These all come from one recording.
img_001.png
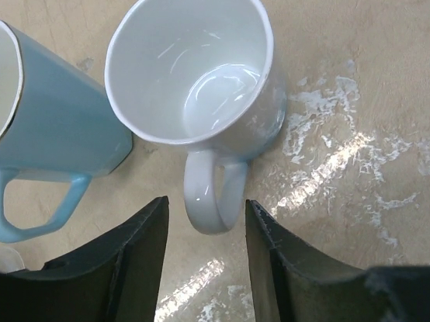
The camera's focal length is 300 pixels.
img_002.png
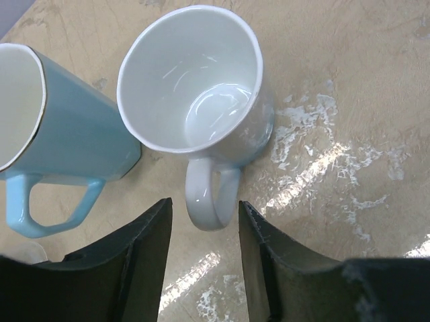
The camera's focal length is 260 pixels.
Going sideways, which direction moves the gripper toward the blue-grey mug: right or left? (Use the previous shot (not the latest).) left
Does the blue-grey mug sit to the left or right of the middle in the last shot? left
